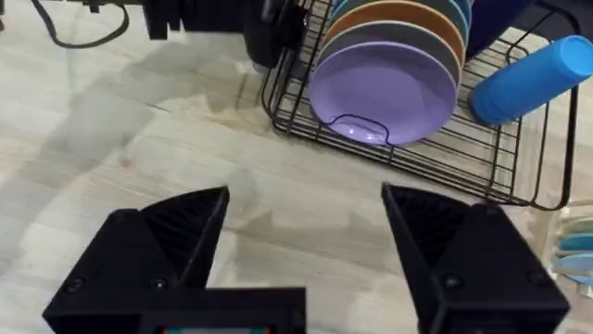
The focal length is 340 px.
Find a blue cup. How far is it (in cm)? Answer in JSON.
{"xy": [532, 79], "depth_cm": 42.1}
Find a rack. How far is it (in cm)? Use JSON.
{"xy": [435, 159], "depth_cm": 50.9}
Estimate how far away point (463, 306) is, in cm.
11.6
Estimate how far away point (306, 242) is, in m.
0.451
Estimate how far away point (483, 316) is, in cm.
11.9
